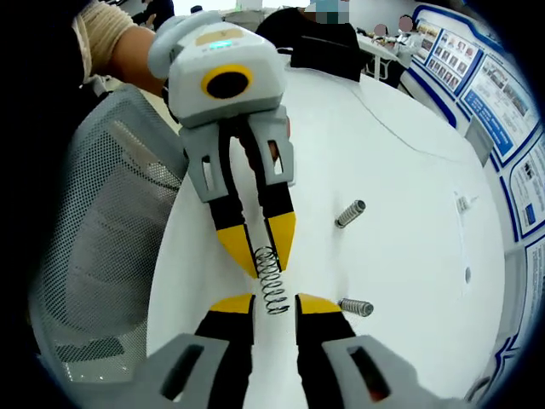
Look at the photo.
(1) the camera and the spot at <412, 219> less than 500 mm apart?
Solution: yes
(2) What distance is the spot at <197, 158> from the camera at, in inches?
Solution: about 5 in
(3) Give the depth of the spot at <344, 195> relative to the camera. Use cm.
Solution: about 24 cm
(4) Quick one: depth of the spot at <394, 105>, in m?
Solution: about 0.39 m
